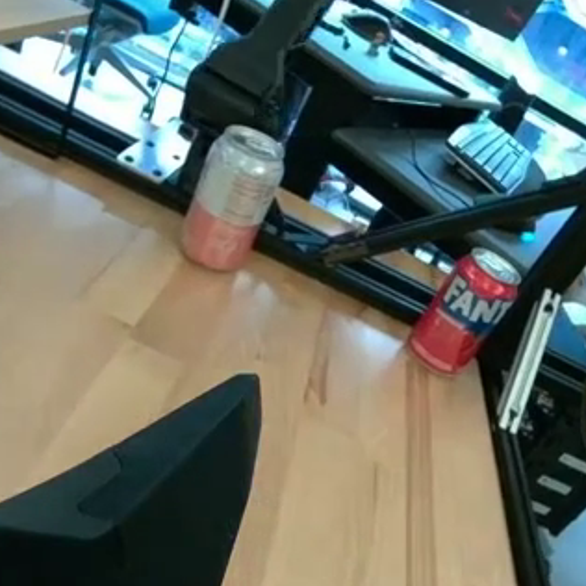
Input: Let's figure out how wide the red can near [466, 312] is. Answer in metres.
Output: 0.060
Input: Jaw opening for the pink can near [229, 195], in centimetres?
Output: 6.5
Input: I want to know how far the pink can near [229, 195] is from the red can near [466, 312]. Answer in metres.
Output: 0.239
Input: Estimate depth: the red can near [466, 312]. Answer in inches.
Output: 22.1
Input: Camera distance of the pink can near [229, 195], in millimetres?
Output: 514
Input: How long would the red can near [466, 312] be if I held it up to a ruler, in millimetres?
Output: 128
